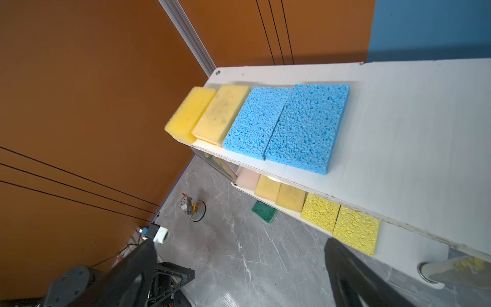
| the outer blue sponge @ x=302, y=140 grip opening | 3.0 inches |
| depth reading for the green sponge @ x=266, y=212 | 21.2 inches |
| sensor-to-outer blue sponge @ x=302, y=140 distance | 8.6 inches |
